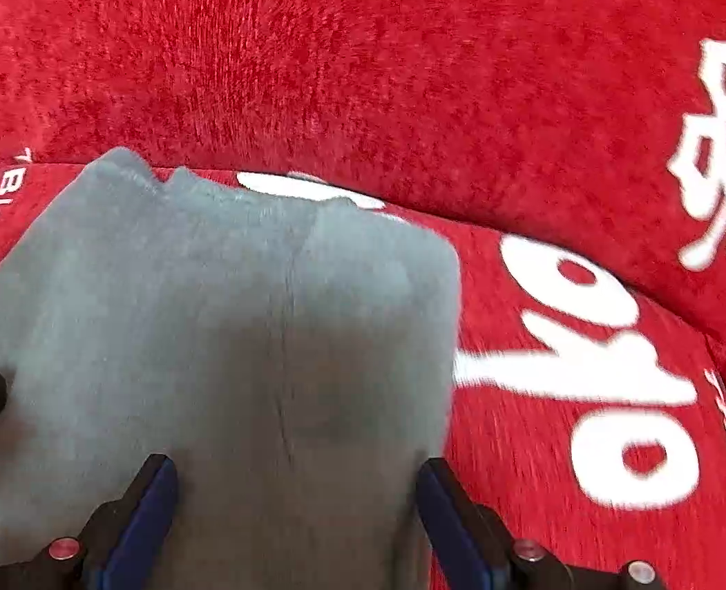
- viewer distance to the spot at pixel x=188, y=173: 0.22m
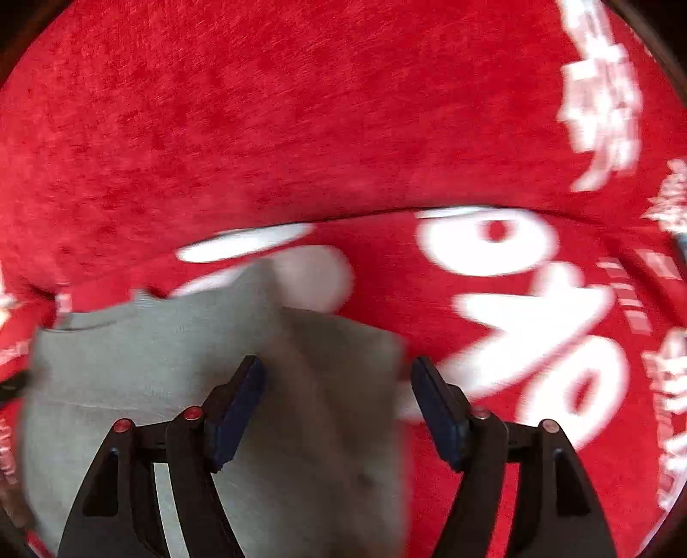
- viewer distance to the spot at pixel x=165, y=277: 0.18m
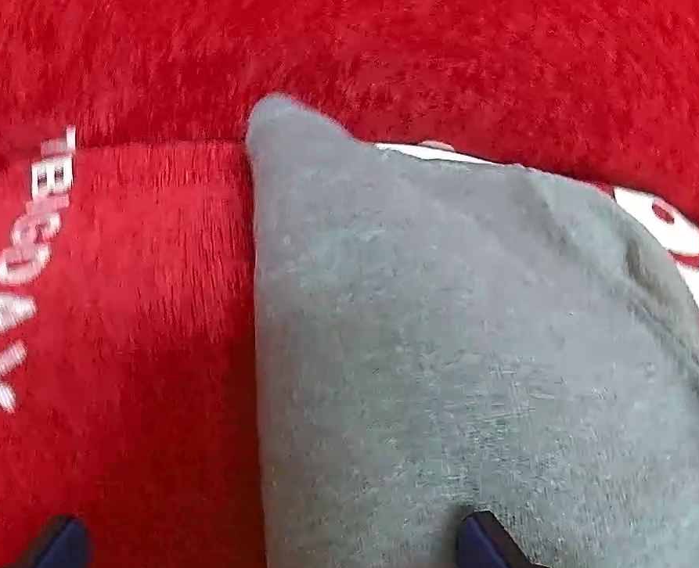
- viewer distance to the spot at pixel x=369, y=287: 0.15m
